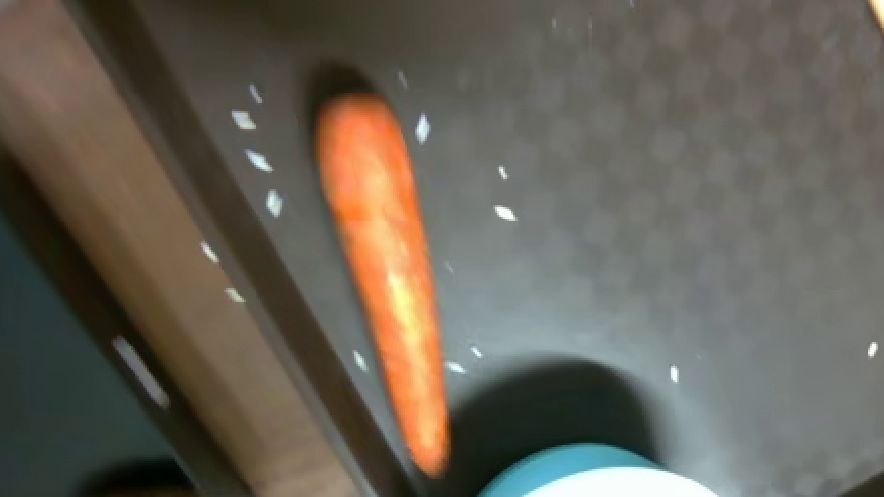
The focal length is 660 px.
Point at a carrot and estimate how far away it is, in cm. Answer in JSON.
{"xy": [367, 182], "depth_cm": 20.5}
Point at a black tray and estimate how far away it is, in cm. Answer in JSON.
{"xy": [744, 238], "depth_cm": 26.0}
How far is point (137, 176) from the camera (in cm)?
21.4
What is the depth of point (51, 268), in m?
0.194
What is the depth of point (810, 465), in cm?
29.4
